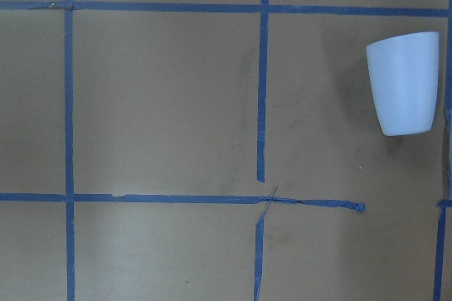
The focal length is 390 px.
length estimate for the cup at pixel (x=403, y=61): 10.7 cm
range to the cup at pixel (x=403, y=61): 41.9 cm
